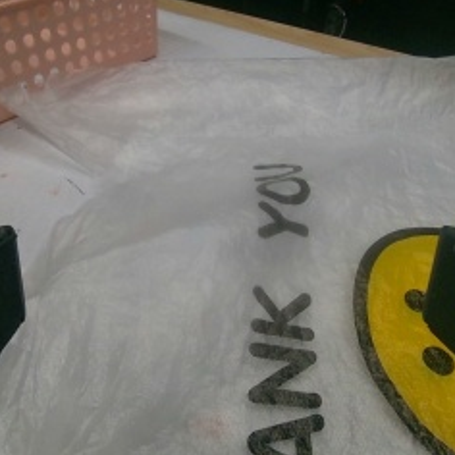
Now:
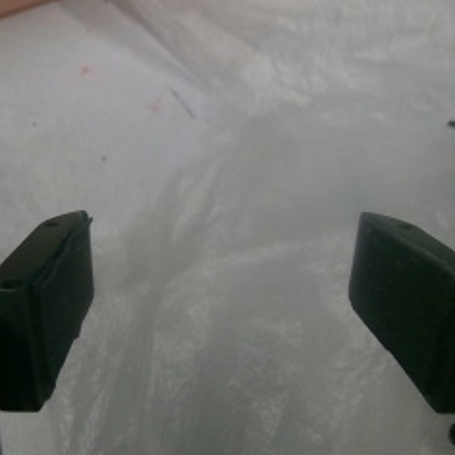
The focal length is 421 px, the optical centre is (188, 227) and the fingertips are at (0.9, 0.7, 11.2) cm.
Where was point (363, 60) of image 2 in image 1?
[197, 138]
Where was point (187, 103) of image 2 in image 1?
[79, 185]
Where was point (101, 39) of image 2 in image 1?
[15, 153]
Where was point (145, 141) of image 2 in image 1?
[48, 214]
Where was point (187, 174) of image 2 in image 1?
[66, 220]
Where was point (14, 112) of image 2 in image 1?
out of view
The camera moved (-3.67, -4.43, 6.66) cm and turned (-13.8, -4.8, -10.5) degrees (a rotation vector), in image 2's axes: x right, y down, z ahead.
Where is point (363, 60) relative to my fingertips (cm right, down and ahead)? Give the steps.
Match in image 1: (197, 138)
Lens distortion: small
With the camera's turn undone = (197, 138) rotated by (13.8, 4.8, 10.5) degrees = (262, 30)
Parallax in x = 262 − 363 = -101 px
Pixels from centre = 262 − 188 = 74 px
Depth = (focal length × move right − pixels from centre × move ahead) / parallax = (421 × (-3.67) − 74 × 6.66) / (-101) = (-1545.07 − 492.84) / (-101) = -2037.91 / (-101) = 20.2 cm
Right of the camera = (x − centre x) × depth / focal length = (363 − 188) × 20.2 / 421 = 8.4 cm
Down from the camera = (y − centre y) × depth / focal length = (60 − 227) × 20.2 / 421 = -8.0 cm
From the fingertips = (right, down, depth) − fingertips = (8.4, -8.0, 20.2) − (0.9, 0.7, 11.2) = (7.5, -8.7, 9.0) cm
Between the fingers? no
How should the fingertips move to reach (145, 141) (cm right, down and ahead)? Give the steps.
Match in image 1: (48, 214)
Lens distortion: small
With the camera's turn undone = (48, 214) rotated by (13.8, 4.8, 10.5) degrees = (95, 89)
Parallax in y = 89 − 141 = -52 px
Pixels from centre = 89 − 227 = -138 px
Depth = (focal length × move down − pixels from centre × move ahead) / parallax = (421 × (-4.43) − (-138) × 6.66) / (-52) = (-1865.03 − (-919.08)) / (-52) = -945.95 / (-52) = 18.2 cm
Right of the camera = (x − centre x) × depth / focal length = (145 − 188) × 18.2 / 421 = -1.9 cm
Down from the camera = (y − centre y) × depth / focal length = (141 − 227) × 18.2 / 421 = -3.7 cm
From the fingertips = (right, down, depth) − fingertips = (-1.9, -3.7, 18.2) − (0.9, 0.7, 11.2) = (-2.8, -4.4, 7.0) cm
Between the fingers? no
